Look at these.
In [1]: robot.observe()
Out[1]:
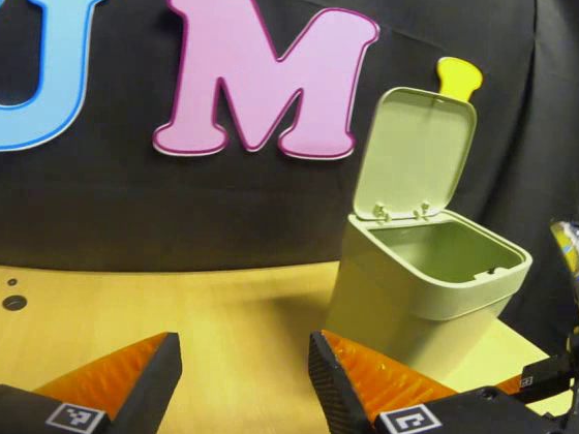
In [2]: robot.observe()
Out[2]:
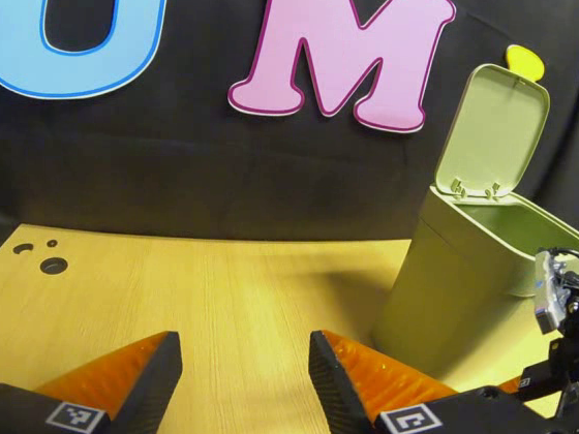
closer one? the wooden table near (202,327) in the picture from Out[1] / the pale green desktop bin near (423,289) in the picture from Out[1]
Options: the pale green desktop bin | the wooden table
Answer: the pale green desktop bin
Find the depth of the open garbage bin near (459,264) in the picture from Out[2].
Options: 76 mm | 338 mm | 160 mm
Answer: 338 mm
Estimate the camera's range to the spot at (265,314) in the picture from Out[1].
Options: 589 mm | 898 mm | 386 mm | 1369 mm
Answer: 589 mm
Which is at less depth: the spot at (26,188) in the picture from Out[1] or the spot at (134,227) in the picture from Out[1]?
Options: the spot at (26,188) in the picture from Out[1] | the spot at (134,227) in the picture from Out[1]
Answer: the spot at (26,188) in the picture from Out[1]
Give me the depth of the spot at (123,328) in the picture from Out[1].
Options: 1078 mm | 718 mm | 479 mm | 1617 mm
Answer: 479 mm
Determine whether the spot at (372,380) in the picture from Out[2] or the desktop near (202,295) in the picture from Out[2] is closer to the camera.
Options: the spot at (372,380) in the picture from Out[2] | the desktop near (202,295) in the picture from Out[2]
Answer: the spot at (372,380) in the picture from Out[2]
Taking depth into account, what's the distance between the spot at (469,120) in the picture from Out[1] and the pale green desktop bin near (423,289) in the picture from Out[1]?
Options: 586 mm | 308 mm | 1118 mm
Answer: 308 mm
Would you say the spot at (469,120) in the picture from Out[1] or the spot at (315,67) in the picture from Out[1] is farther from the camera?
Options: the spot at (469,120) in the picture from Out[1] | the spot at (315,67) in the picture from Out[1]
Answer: the spot at (315,67) in the picture from Out[1]
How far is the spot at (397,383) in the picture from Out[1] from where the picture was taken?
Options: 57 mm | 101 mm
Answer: 101 mm
